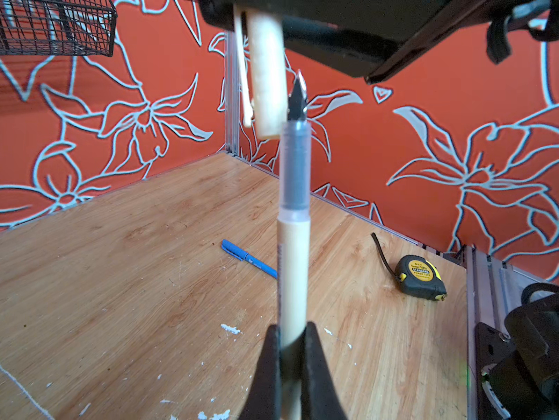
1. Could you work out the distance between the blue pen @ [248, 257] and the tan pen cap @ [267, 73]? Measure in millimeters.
about 368 millimeters
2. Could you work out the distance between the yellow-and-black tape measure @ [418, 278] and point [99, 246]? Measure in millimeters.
about 552 millimeters
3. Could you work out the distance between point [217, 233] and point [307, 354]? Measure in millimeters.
about 422 millimeters
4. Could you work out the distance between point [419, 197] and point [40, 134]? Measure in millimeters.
about 785 millimeters
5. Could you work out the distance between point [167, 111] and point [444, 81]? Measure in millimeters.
about 635 millimeters
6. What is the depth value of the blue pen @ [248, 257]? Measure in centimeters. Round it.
about 43 centimeters
